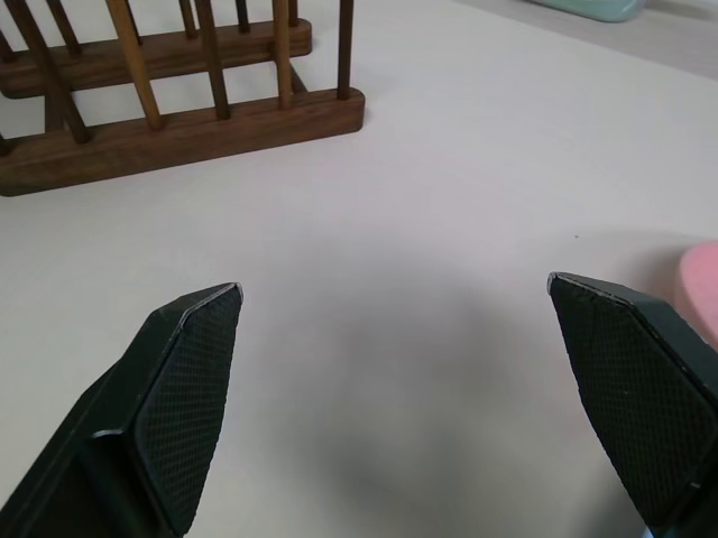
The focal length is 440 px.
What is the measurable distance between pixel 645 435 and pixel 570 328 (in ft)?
0.094

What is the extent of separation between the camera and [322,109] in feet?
0.877

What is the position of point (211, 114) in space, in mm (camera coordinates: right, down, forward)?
(-82, -89, 254)

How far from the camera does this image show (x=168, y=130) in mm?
245

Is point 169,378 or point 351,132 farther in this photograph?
point 351,132

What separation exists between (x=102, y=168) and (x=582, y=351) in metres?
0.252

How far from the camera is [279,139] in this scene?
0.269 m

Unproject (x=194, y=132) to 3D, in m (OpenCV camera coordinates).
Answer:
(-0.089, -0.076, 0.248)

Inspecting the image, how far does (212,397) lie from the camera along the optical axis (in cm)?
8.3

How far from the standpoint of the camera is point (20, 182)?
233 mm

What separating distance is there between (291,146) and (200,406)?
0.221 m

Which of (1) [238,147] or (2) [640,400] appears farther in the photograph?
(1) [238,147]

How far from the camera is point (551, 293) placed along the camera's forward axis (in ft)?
0.340

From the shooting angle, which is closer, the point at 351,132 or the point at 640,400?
the point at 640,400

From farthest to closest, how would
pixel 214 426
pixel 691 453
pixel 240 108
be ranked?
pixel 240 108 → pixel 214 426 → pixel 691 453

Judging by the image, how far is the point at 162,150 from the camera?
0.248 m

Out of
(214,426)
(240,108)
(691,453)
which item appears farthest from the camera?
(240,108)

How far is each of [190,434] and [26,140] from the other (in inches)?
9.53

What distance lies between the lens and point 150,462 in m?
0.060

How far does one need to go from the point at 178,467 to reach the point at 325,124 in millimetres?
240

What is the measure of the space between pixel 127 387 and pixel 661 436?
0.078m

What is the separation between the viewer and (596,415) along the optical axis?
83mm

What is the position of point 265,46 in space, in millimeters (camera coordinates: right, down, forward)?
(-67, -169, 335)
